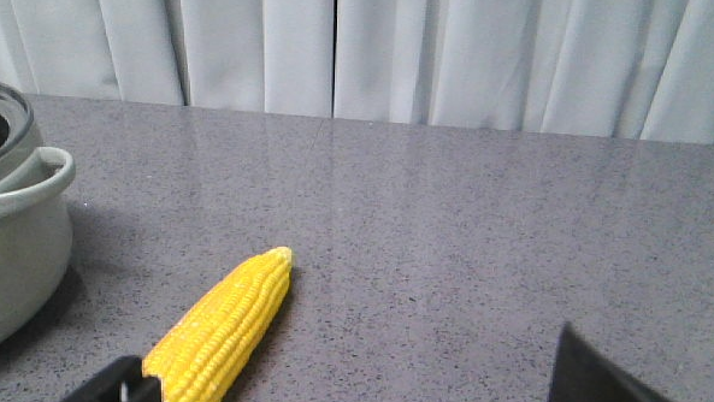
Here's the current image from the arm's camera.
Would it be wrong to say the gripper is to the left of the corn in the wrist camera image?
Options: yes | no
yes
Pulling the corn toward the side edge of the photo it's closest to: left or right?
Options: left | right
left
